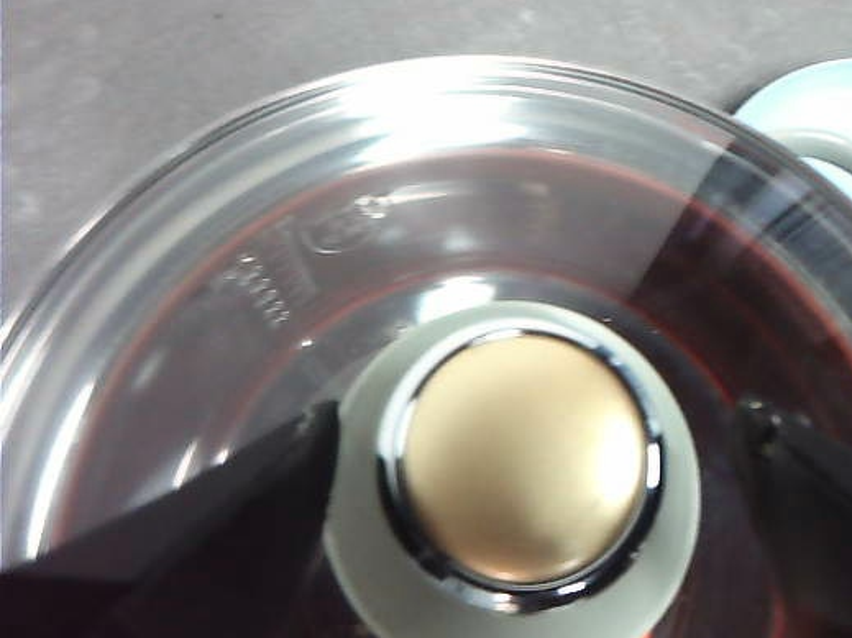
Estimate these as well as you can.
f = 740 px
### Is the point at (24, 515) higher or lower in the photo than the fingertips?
lower

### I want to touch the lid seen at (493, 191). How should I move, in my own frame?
0.013 meters to the left, 0.017 meters up, 0.101 meters forward

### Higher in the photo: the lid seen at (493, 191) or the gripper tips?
the lid seen at (493, 191)

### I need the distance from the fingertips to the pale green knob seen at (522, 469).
approximately 0.018 meters

